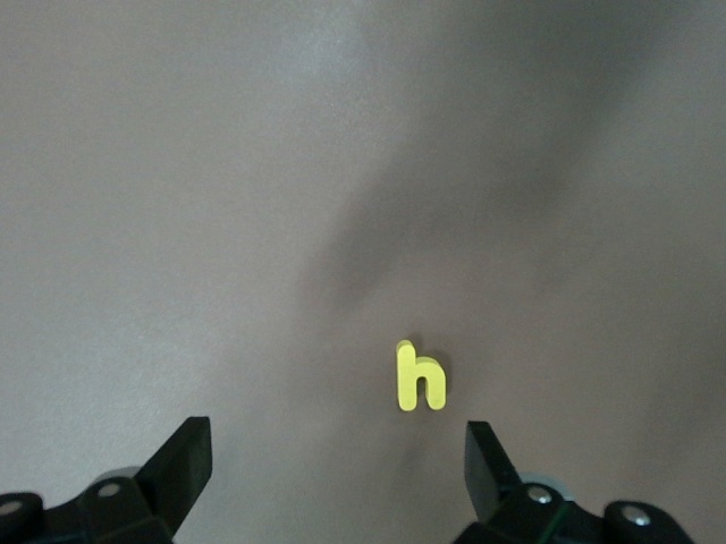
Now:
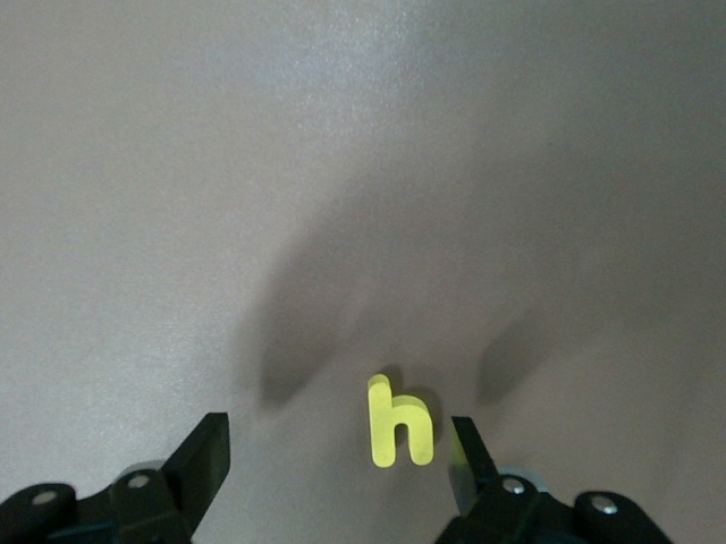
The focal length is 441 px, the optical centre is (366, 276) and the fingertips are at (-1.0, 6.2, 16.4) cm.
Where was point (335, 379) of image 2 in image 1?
[360, 343]
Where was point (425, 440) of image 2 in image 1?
[440, 390]
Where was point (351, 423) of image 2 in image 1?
[379, 376]
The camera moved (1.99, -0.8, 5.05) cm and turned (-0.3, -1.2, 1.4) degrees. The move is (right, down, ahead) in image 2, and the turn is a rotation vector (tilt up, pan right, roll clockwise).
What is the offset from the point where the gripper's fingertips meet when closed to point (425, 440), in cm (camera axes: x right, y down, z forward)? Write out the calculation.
Match in image 1: (440, 390)
Lens distortion: small
Without the rotation = (440, 390) rotated by (0.3, 1.2, -1.4) degrees = (452, 386)
Shift in y = 386 − 440 = -54 px
Pixels from centre = 386 − 276 = 110 px
Depth = (focal length × move down − pixels from centre × move ahead) / shift = (441 × (-0.8) − 110 × 5.05) / (-54) = (-352.8 − 555.5) / (-54) = -908.3 / (-54) = 16.8 cm
Right of the camera = (x − centre x) × depth / focal length = (425 − 366) × 16.8 / 441 = 2.2 cm
Down from the camera = (y − centre y) × depth / focal length = (440 − 276) × 16.8 / 441 = 6.2 cm
Offset = (right, down, depth) − fingertips = (2.2, 6.2, 16.8) − (-1.0, 6.2, 16.4) = (3.2, 0.0, 0.4) cm
Is that point where the fingertips would close? maybe
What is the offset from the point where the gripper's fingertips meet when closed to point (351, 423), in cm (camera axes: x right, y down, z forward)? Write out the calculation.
Match in image 1: (379, 376)
Lens distortion: small
Without the rotation = (379, 376) rotated by (0.3, 1.2, -1.4) degrees = (391, 373)
Shift in y = 373 − 423 = -50 px
Pixels from centre = 373 − 276 = 97 px
Depth = (focal length × move down − pixels from centre × move ahead) / shift = (441 × (-0.8) − 97 × 5.05) / (-50) = (-352.8 − 489.85) / (-50) = -842.65 / (-50) = 16.9 cm
Right of the camera = (x − centre x) × depth / focal length = (351 − 366) × 16.9 / 441 = -0.6 cm
Down from the camera = (y − centre y) × depth / focal length = (423 − 276) × 16.9 / 441 = 5.6 cm
Offset = (right, down, depth) − fingertips = (-0.6, 5.6, 16.9) − (-1.0, 6.2, 16.4) = (0.4, -0.6, 0.5) cm
Is that point where the fingertips would close? maybe
